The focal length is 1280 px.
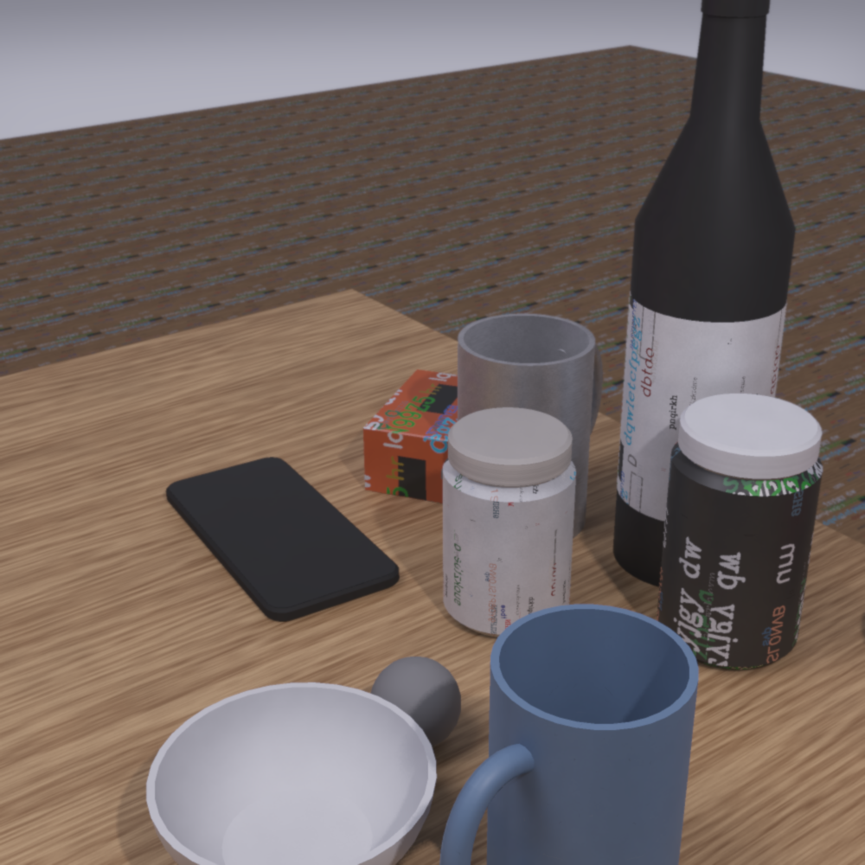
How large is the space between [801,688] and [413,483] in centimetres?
25.6

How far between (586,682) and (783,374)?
2.492 meters

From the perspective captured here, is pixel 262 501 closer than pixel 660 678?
No

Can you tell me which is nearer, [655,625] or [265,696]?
[655,625]

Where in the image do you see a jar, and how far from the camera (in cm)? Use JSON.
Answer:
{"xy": [507, 517], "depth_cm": 59.2}

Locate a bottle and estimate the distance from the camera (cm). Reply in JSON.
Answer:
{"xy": [701, 274], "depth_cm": 58.9}

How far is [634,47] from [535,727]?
6.577 m

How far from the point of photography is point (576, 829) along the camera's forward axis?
16.73 inches

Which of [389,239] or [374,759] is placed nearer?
[374,759]

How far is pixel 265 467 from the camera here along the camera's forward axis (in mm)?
773

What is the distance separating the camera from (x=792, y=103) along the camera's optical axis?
535.5 centimetres

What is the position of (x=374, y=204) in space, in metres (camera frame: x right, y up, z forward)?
(-0.183, 0.724, 4.060)

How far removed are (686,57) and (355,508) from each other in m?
6.016

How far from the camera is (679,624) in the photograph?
60.3cm

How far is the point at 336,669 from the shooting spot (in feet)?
1.990

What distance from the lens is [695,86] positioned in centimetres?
58.3

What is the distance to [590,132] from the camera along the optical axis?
490.8 centimetres

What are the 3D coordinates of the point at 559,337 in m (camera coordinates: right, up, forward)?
(0.071, 0.053, 0.714)

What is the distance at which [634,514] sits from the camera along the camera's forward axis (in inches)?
26.11
